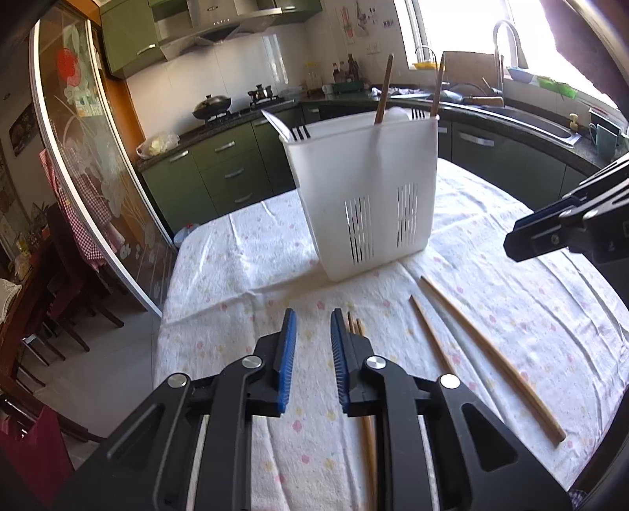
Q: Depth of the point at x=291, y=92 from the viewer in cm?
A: 189 cm
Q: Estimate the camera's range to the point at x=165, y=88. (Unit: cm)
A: 144 cm
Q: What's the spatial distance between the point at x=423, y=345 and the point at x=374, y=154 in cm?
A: 17 cm
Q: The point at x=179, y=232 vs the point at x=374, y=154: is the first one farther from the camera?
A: Yes
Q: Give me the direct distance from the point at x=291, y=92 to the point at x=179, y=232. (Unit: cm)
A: 161 cm
